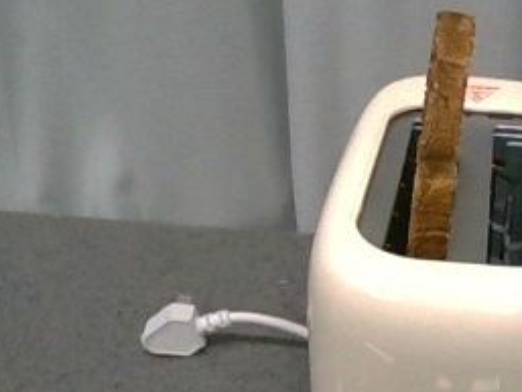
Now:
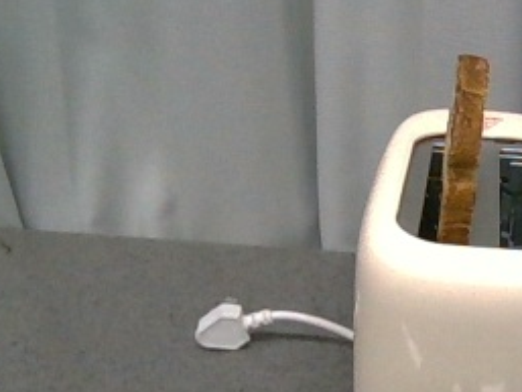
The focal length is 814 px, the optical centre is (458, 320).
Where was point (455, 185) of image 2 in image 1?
[429, 183]
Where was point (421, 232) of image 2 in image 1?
[389, 240]
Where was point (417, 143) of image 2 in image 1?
[392, 120]
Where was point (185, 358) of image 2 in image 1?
[130, 366]
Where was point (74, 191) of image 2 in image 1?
[17, 165]
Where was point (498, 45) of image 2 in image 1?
out of view
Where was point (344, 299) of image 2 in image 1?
hidden
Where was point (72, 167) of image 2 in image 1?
[13, 138]
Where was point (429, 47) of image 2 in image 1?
[416, 0]
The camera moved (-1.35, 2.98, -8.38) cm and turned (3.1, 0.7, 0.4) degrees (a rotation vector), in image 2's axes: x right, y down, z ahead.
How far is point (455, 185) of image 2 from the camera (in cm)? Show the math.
In image 1: (429, 183)
Lens distortion: small
Corrected for the turn = (429, 183) rotated by (-3.1, -0.7, -0.4) degrees = (418, 228)
Disparity in y = 228 - 185 = 43 px
Pixels from centre = 228 - 320 = -92 px
Depth = (focal length · move down - pixels from centre · move ahead) / disparity = (814 · 2.98 - (-92) · (-8.38)) / 43 = (2425.72 - 770.96) / 43 = 1654.76 / 43 = 38.5 cm
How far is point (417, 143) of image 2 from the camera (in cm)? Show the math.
In image 1: (392, 120)
Lens distortion: small
Corrected for the turn = (392, 120) rotated by (-3.1, -0.7, -0.4) degrees = (382, 166)
Disparity in x = 382 - 417 = -35 px
Pixels from centre = 382 - 458 = -76 px
Depth = (focal length · move right - pixels from centre · move ahead) / disparity = (814 · (-1.35) - (-76) · (-8.38)) / (-35) = (-1098.9 - 636.88) / (-35) = -1735.78 / (-35) = 49.6 cm
